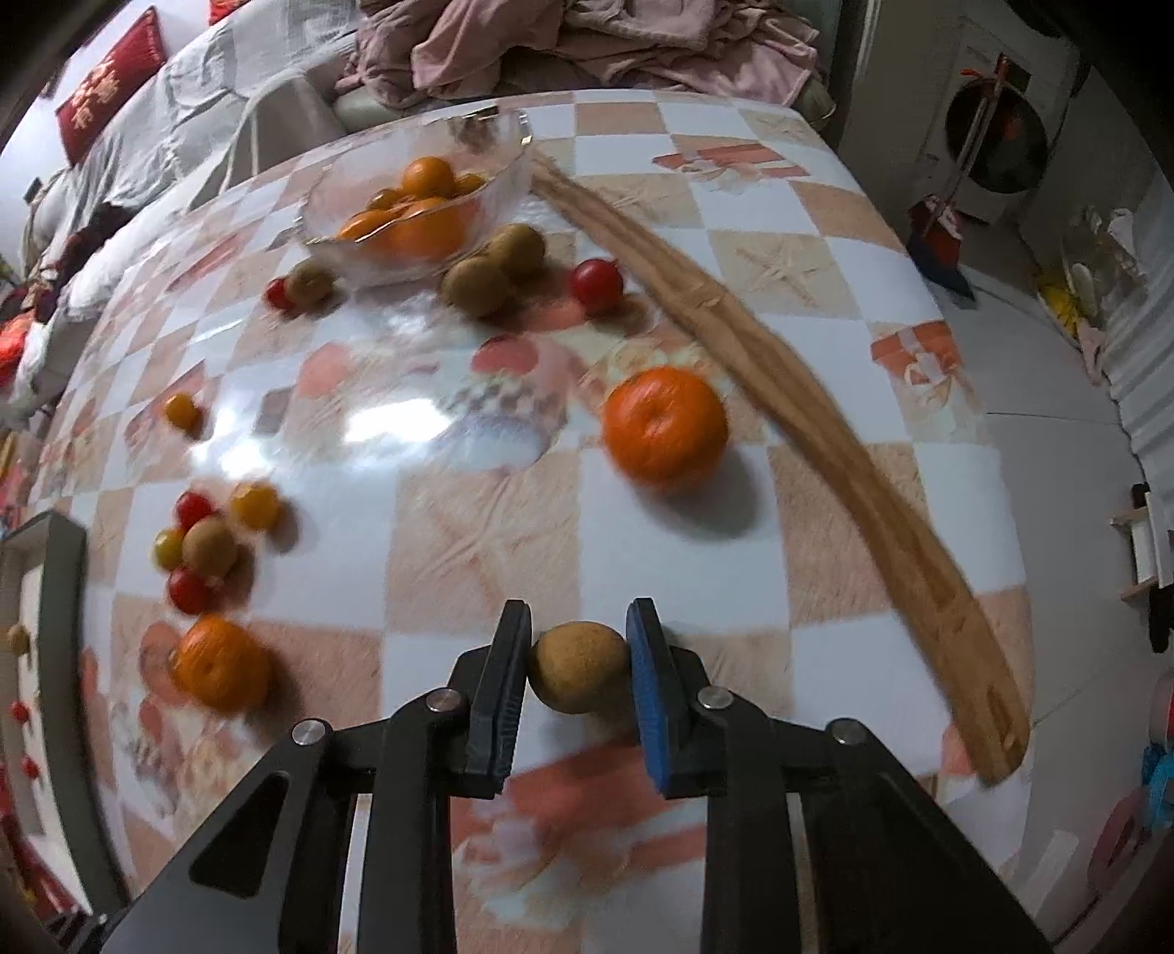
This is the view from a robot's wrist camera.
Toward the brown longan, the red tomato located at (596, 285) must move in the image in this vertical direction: down.
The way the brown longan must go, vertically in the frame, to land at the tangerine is up.
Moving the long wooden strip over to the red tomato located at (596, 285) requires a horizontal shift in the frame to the left.
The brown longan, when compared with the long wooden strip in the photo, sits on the left.
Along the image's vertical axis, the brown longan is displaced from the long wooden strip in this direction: down.
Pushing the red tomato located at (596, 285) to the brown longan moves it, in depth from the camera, closer
